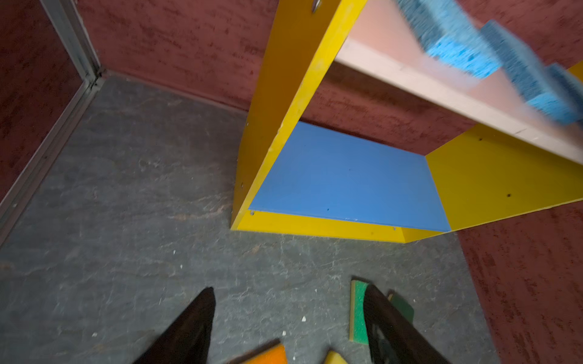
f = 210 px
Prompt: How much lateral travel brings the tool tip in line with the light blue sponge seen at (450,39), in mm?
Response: right: 114 millimetres

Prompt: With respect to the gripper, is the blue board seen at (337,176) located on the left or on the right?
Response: right

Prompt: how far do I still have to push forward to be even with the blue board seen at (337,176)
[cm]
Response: 32.6 centimetres

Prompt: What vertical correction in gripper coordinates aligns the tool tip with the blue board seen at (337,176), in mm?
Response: down: 98 millimetres

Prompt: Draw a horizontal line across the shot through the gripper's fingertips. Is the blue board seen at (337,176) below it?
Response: no

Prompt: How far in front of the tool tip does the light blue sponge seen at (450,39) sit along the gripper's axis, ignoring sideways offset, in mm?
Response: 106 millimetres

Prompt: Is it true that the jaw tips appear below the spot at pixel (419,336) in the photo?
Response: no

